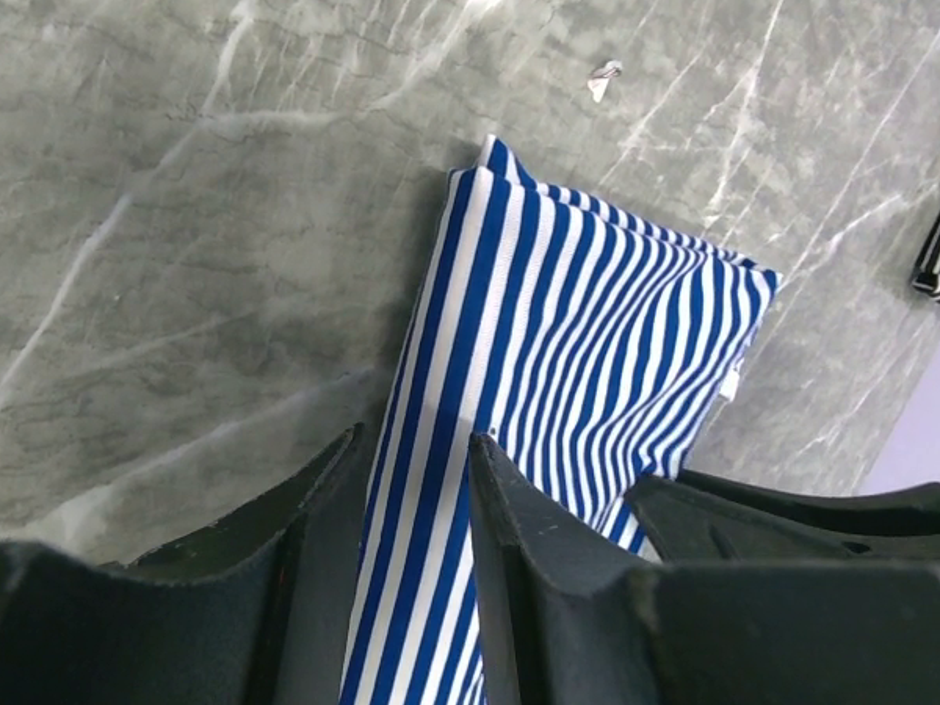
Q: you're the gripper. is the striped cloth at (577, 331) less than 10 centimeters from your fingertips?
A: Yes
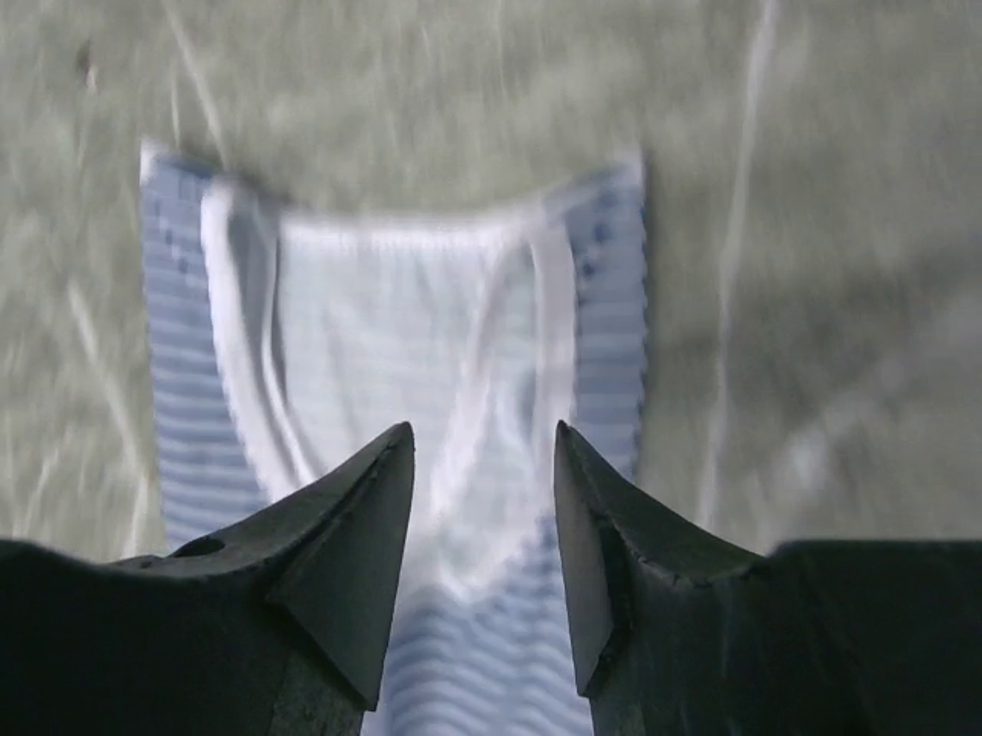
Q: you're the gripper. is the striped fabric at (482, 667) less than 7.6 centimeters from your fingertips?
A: No
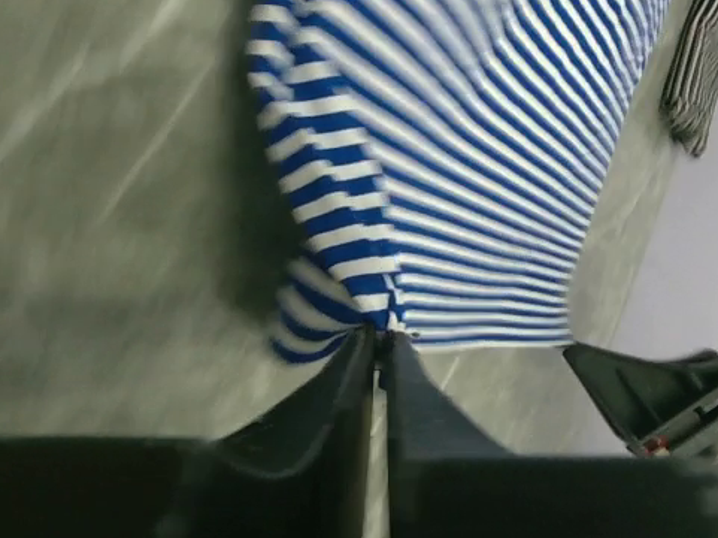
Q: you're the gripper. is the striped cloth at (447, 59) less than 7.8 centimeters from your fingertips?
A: No
